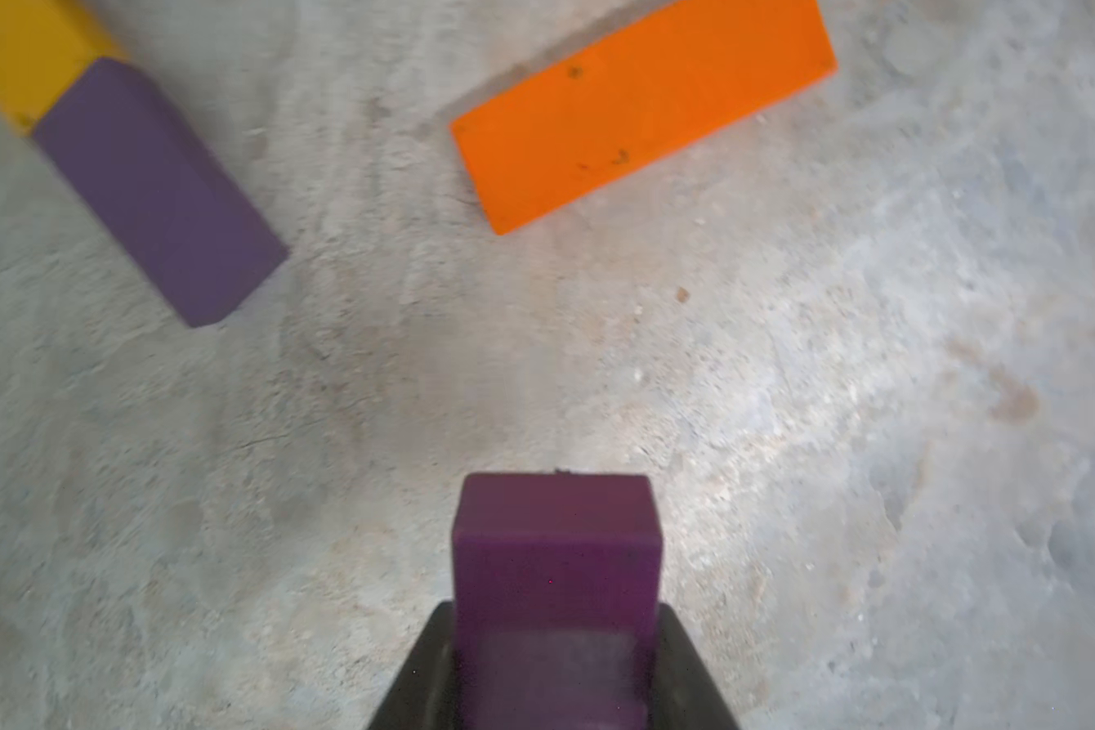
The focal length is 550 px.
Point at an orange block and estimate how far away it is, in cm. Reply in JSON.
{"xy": [726, 51], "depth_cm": 12.4}
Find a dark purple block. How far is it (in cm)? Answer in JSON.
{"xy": [557, 542], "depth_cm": 7.6}
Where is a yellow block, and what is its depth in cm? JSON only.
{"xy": [12, 24], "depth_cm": 13.2}
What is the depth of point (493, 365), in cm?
15.0
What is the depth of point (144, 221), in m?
0.137
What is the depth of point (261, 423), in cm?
15.6
